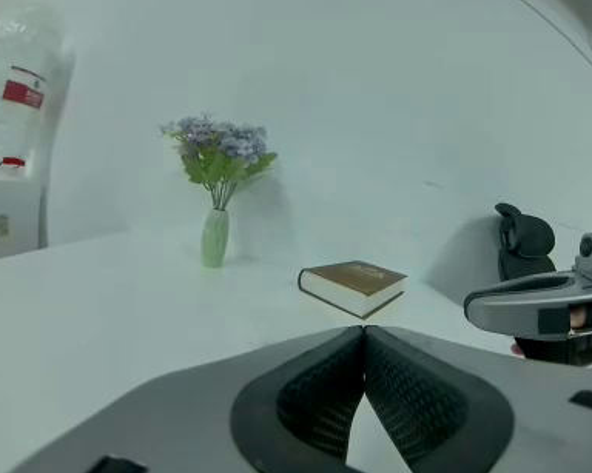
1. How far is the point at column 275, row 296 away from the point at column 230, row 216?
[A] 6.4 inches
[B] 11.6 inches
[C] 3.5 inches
B
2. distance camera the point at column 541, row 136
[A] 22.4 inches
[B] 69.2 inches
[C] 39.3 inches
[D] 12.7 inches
A
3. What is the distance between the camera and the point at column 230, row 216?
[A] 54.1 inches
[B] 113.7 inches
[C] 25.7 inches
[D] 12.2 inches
C
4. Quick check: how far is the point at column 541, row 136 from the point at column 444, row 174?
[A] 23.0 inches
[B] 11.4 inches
A
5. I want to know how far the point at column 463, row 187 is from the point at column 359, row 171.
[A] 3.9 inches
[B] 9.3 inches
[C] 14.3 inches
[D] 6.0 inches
C
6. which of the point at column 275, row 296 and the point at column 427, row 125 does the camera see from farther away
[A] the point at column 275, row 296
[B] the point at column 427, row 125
B
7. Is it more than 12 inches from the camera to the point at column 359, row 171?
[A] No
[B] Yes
B
